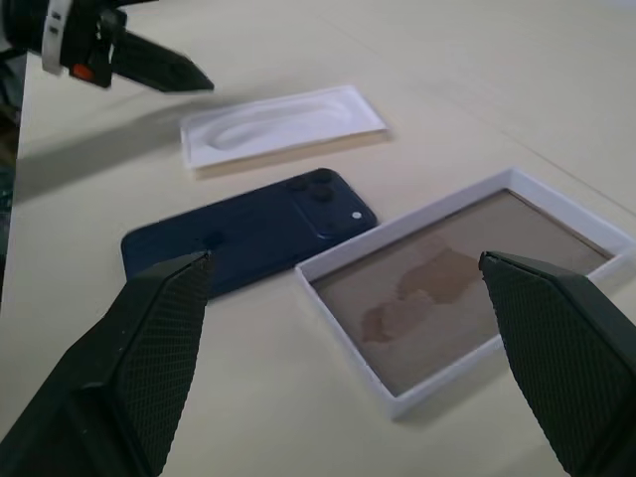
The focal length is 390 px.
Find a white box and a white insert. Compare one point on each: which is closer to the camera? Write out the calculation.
White box: at (538, 194), depth: about 26.3 cm
White insert: at (231, 133), depth: about 35.5 cm
Compare the depths: 26.3 < 35.5
Closer: white box
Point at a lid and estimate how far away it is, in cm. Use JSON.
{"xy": [568, 340], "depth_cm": 6.8}
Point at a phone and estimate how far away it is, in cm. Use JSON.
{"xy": [323, 218], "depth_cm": 25.9}
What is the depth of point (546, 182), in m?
0.272
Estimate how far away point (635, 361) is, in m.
0.057
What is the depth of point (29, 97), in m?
0.455
